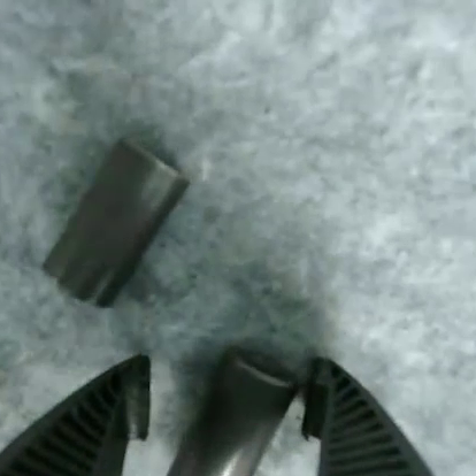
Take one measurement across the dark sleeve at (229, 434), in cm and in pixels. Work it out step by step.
True size ≈ 1.6 cm
Endpoints: (196, 418), (263, 452)
Apparent size = √((263 - 196)² + (452 - 418)²) = 75 px
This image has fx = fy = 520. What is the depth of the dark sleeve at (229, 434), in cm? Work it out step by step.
Distance from the camera = focal length × true size / apparent size = 520 × 1.6 / 75 = 11.1 cm
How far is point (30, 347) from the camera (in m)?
0.122
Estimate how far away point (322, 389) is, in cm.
10.4
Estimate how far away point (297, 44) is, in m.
0.108
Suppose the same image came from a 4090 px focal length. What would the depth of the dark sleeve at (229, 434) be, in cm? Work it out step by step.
Distance from the camera = focal length × true size / apparent size = 4090 × 1.6 / 75 = 87.3 cm
